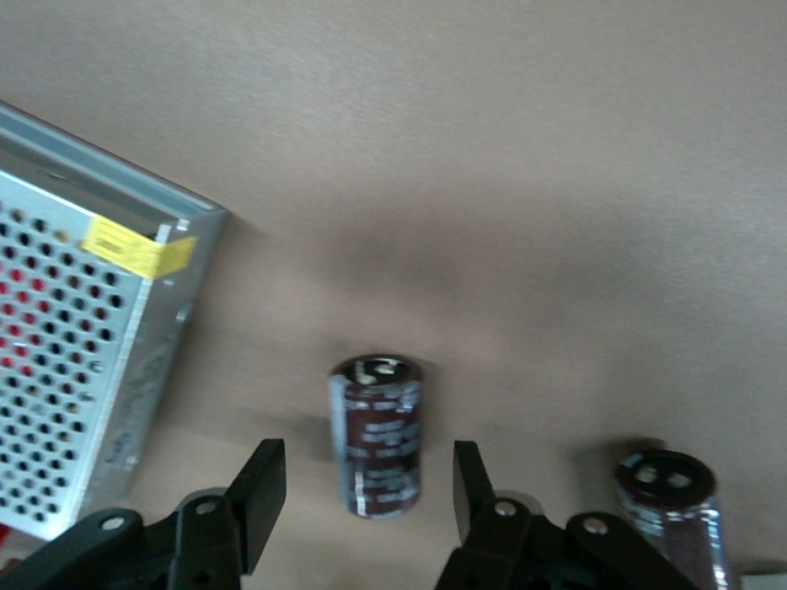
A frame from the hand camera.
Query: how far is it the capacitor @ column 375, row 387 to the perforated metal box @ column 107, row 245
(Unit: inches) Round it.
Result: 3
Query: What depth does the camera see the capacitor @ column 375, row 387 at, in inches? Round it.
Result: 6
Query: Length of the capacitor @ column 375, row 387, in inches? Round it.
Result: 2
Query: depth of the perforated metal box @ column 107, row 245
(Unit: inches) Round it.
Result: 5
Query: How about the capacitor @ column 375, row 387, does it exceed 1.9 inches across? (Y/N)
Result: N.
